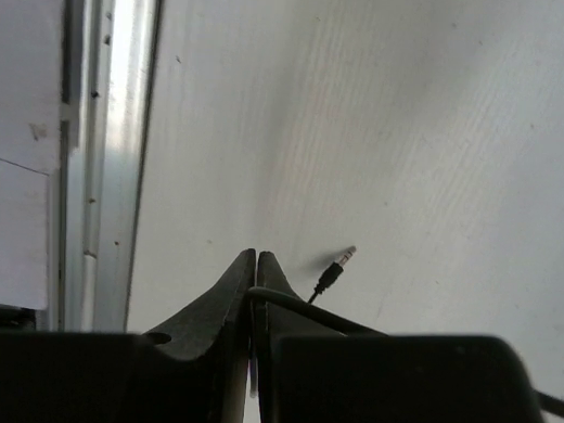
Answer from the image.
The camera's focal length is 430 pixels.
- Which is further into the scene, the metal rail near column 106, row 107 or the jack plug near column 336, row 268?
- The jack plug
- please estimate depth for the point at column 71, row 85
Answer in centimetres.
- Approximately 20.1 centimetres
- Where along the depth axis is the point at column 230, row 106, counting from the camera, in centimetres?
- Approximately 21.0 centimetres
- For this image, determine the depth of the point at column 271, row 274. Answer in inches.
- Approximately 4.5 inches
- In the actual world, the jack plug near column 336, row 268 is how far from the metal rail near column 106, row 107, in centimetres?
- Approximately 15.3 centimetres
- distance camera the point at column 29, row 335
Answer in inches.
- Approximately 1.3 inches
